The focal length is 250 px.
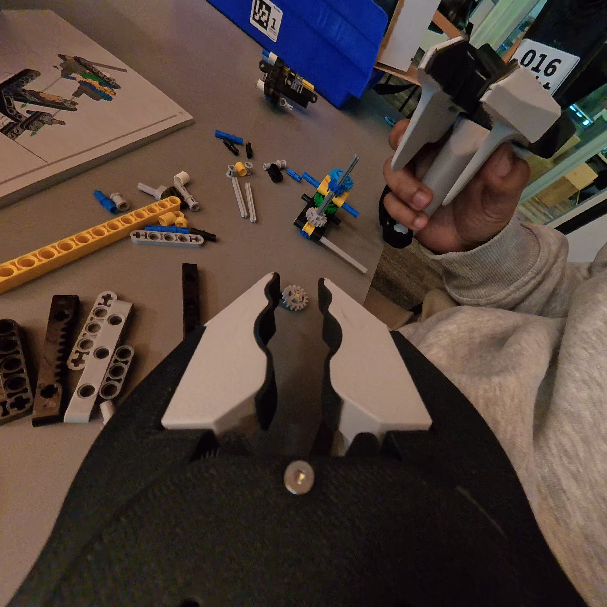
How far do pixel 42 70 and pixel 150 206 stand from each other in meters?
0.126

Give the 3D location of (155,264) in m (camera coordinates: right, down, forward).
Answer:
(-0.086, -0.023, 0.149)

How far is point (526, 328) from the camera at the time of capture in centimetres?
17.1

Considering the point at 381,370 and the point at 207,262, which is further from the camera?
the point at 207,262

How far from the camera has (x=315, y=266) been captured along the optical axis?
205mm

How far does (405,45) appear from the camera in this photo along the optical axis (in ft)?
1.089

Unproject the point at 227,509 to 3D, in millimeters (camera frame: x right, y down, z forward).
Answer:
(-14, 37, 46)

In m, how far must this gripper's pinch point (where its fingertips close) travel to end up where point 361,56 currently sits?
0.332

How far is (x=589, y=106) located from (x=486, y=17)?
2.012 metres

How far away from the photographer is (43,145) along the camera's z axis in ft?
0.482

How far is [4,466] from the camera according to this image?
9.1 cm

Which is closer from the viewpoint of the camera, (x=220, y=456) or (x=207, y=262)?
(x=220, y=456)

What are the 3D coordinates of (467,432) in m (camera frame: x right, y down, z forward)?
(0.040, 0.031, 0.062)

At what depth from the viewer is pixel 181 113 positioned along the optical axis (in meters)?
0.210

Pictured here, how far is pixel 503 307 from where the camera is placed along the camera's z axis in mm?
263

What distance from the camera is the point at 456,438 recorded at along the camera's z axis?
0.061 metres

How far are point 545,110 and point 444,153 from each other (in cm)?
8.0

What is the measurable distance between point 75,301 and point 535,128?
22.7cm

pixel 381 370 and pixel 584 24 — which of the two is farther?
pixel 584 24

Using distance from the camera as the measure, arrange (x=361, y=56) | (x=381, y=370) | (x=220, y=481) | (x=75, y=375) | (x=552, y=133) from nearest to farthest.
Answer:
(x=220, y=481) < (x=381, y=370) < (x=75, y=375) < (x=552, y=133) < (x=361, y=56)

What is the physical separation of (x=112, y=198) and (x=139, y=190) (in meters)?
0.021

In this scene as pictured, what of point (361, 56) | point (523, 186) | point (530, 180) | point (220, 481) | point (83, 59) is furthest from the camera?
point (530, 180)

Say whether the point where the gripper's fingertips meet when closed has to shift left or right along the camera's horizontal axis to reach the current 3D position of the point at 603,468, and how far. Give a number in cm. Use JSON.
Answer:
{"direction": "right", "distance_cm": 11.3}

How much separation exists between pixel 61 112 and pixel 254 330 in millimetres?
201

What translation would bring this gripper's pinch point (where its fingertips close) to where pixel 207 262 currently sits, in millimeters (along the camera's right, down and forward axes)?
(-62, -12, 12)

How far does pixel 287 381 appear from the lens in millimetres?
152

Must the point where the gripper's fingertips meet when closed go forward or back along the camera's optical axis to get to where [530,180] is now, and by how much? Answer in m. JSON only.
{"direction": "forward", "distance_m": 3.072}
